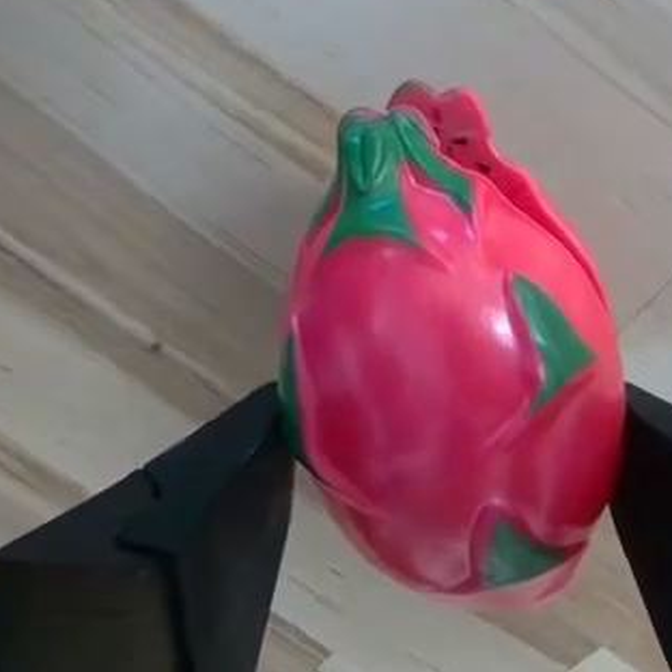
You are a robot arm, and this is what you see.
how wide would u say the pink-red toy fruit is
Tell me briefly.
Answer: The true width of the pink-red toy fruit is 4.3 centimetres.
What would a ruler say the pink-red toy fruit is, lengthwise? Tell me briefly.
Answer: Lengthwise, the pink-red toy fruit comes in at around 6.2 centimetres.
